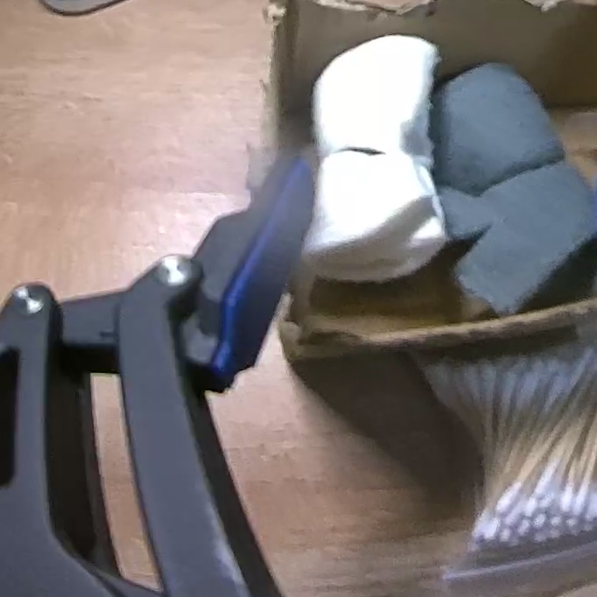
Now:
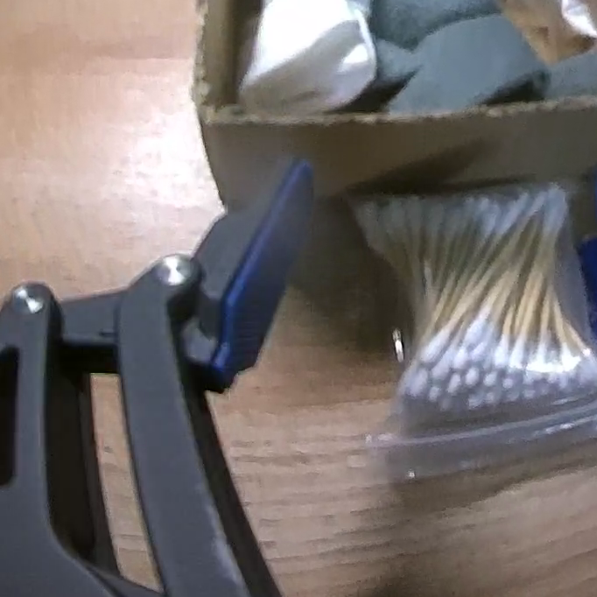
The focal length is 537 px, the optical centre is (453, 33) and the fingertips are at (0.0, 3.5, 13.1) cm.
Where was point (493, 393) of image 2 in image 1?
[557, 530]
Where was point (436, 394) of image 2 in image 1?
[507, 536]
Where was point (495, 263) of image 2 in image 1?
[563, 419]
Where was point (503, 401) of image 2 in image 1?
[566, 535]
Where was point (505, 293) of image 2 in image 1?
[570, 445]
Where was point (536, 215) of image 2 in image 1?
out of view
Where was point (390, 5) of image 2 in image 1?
[452, 150]
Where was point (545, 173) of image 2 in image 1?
out of view
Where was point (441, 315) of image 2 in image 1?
[512, 470]
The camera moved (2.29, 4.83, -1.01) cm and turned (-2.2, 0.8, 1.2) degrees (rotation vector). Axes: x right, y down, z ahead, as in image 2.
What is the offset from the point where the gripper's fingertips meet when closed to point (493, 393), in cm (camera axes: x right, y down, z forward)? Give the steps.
Match in image 1: (557, 530)
Lens distortion: too large to triangulate
Depth ~ 12.7 cm
Right of the camera ~ 1.1 cm
Down from the camera ~ 10.2 cm
From the fingertips = (right, down, depth) - fingertips = (1.1, 10.2, 12.7) - (0.0, 3.5, 13.1) = (1.1, 6.7, -0.4) cm
Is that point where the fingertips would close? no
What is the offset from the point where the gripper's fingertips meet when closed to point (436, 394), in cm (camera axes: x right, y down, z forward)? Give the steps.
Match in image 1: (507, 536)
Lens distortion: too large to triangulate
Depth ~ 12.3 cm
Right of the camera ~ -0.5 cm
Down from the camera ~ 9.9 cm
From the fingertips = (right, down, depth) - fingertips = (-0.5, 9.9, 12.3) - (0.0, 3.5, 13.1) = (-0.5, 6.4, -0.8) cm
Is that point where the fingertips would close? no
